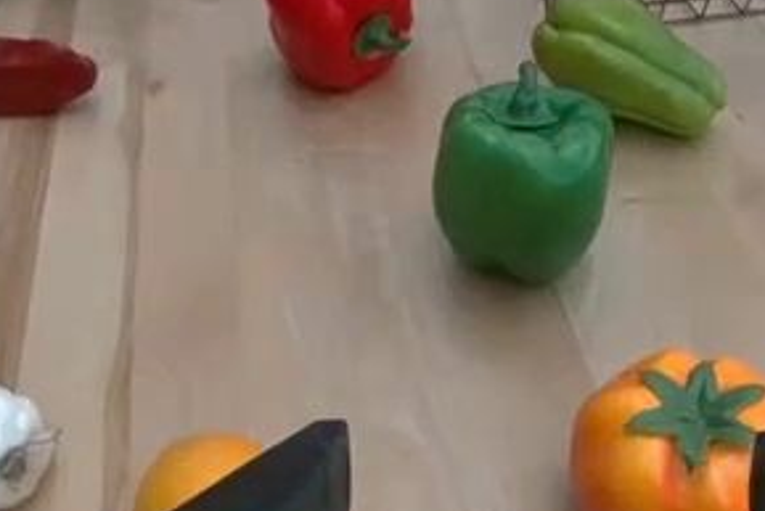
Q1. Which way should the camera pan to push the orange-red tomato seen at (671,422) further from the centre of the view, left or right?
A1. left

Q2. When the orange-red tomato seen at (671,422) is pulled away from the green pepper seen at (530,133), which side of the orange-red tomato seen at (671,422) goes last, right or left?
A2. left

